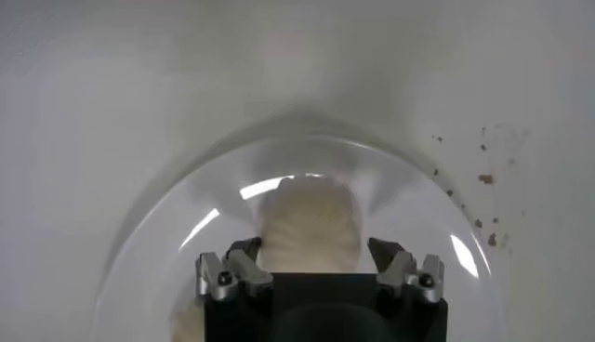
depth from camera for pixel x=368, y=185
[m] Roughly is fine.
about 0.25 m
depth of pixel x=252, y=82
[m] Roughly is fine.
about 0.26 m
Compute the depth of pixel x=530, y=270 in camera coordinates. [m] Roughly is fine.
about 0.28 m
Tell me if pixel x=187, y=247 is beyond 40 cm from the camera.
no
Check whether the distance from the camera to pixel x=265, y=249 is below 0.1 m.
no
